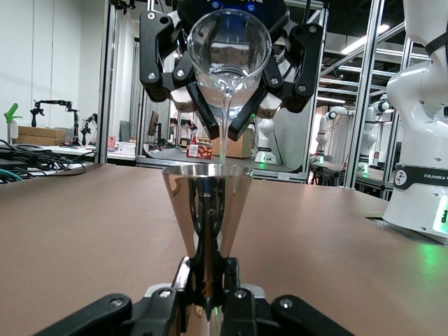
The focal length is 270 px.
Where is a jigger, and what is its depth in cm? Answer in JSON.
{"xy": [207, 192], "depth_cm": 11.3}
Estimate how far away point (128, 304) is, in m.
0.111
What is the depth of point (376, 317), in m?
0.273
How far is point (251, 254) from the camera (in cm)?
40.0
